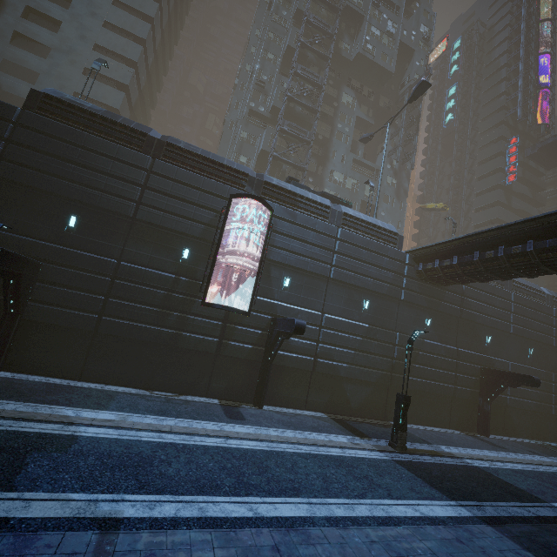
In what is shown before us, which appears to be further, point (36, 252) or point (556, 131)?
point (556, 131)

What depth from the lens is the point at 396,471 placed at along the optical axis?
10.5m

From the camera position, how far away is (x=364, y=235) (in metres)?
20.1

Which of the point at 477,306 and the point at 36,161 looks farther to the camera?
the point at 477,306

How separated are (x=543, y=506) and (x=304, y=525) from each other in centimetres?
1025

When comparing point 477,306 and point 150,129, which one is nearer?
point 150,129

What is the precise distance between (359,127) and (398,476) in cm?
4352

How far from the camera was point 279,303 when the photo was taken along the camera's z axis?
55.3 feet

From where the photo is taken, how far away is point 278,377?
16469 millimetres

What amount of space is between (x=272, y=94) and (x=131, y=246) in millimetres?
30348

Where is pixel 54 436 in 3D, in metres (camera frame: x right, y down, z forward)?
(-6.25, 4.40, 7.76)

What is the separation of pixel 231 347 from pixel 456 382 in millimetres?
17468

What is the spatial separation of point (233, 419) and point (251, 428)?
1.12 m

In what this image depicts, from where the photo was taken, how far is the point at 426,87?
74.2 feet

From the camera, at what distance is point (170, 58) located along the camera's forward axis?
42.7 meters

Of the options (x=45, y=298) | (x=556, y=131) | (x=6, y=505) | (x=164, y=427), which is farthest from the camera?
(x=556, y=131)

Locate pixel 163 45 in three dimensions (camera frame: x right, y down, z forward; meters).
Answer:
(-15.53, -31.35, 37.50)

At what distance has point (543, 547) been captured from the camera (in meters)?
7.48

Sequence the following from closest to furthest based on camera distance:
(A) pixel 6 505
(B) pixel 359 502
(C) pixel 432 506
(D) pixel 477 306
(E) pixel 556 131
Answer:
(A) pixel 6 505 → (B) pixel 359 502 → (C) pixel 432 506 → (D) pixel 477 306 → (E) pixel 556 131

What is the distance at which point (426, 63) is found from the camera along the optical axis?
1623 inches

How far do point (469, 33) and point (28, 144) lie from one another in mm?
84167

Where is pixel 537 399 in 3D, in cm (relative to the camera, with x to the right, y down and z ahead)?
(2230, 1038, 2398)

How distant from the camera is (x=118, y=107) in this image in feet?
92.9
